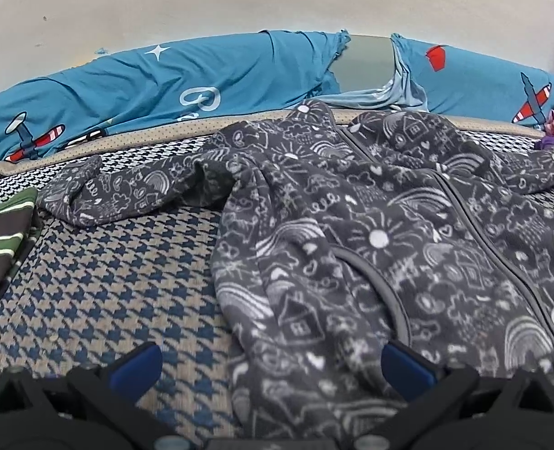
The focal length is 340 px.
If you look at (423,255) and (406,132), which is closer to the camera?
(423,255)

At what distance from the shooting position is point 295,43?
1.850 feet

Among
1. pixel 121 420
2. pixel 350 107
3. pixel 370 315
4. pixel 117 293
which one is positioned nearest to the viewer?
pixel 121 420

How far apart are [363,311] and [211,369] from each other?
0.348ft

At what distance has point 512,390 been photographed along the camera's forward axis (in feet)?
0.219

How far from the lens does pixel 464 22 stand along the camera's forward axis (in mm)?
607

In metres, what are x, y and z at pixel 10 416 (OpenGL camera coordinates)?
(-0.063, -0.043, -0.051)

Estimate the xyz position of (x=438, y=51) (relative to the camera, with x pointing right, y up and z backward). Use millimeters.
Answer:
(337, 375, -585)

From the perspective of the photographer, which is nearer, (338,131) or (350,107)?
(338,131)

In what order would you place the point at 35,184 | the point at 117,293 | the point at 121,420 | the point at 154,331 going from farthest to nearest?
the point at 35,184 > the point at 117,293 > the point at 154,331 > the point at 121,420

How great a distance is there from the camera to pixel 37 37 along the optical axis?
0.528 meters

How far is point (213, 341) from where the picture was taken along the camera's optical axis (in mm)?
222

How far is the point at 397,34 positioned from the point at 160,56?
469 millimetres

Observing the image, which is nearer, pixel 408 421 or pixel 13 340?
pixel 408 421

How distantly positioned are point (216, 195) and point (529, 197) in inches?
16.86

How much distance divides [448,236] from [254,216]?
17.9 centimetres

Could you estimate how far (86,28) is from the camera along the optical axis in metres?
0.549

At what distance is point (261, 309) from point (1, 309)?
259 millimetres

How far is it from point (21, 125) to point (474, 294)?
794mm

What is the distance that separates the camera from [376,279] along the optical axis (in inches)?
8.76

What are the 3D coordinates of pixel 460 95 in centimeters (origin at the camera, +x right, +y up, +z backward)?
(38.7, 28.7, -60.6)

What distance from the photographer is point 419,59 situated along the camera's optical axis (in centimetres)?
58.1

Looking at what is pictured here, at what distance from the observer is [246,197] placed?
31.5 cm
